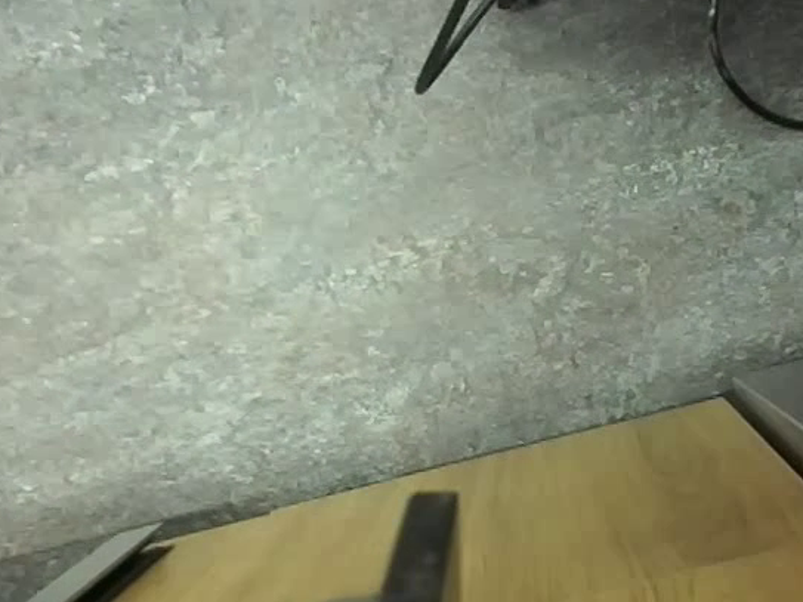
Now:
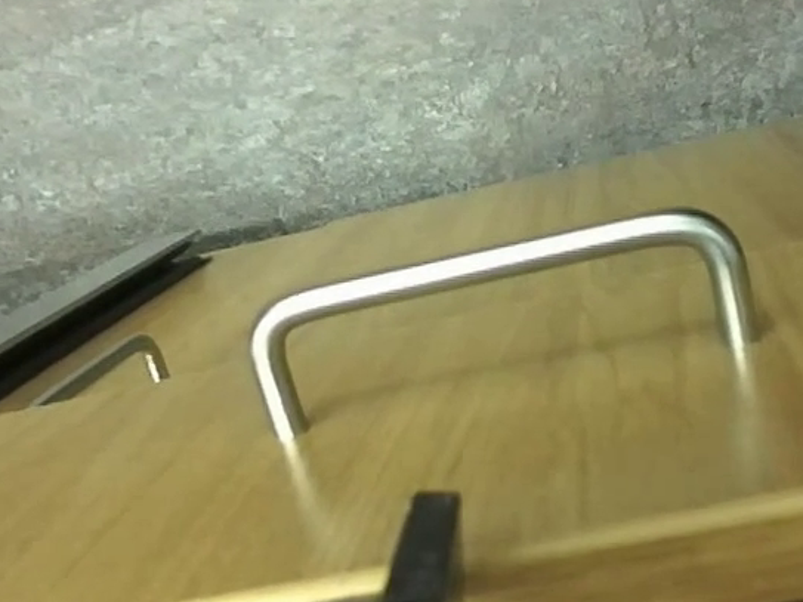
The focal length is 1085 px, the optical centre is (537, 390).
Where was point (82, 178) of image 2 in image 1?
[58, 473]
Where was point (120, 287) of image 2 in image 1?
[97, 584]
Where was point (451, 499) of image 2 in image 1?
on the gripper
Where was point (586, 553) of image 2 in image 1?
out of view
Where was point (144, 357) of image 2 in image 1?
out of view
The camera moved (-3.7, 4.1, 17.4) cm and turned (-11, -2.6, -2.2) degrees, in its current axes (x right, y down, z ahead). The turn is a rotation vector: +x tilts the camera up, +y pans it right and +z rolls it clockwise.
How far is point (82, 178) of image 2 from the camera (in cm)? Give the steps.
In image 1: (58, 473)
Lens distortion: small
With the camera's turn undone = (58, 473) rotated by (11, 2.6, 2.2) degrees = (115, 247)
Shift in y = 247 − 178 = 69 px
Pixels from centre = 247 − 390 = -143 px
Depth = (focal length × move down − pixels from centre × move ahead) / shift = (1085 × 4.1 − (-143) × 17.4) / 69 = (4448.5 − (-2488.2)) / 69 = 6936.7 / 69 = 100.5 cm
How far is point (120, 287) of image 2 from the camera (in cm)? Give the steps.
In image 1: (97, 584)
Lens distortion: small
With the camera's turn undone = (97, 584) rotated by (11, 2.6, 2.2) degrees = (156, 357)
Shift in y = 357 − 287 = 70 px
Pixels from centre = 357 − 390 = -33 px
Depth = (focal length × move down − pixels from centre × move ahead) / shift = (1085 × 4.1 − (-33) × 17.4) / 70 = (4448.5 − (-574.2)) / 70 = 5022.7 / 70 = 71.8 cm
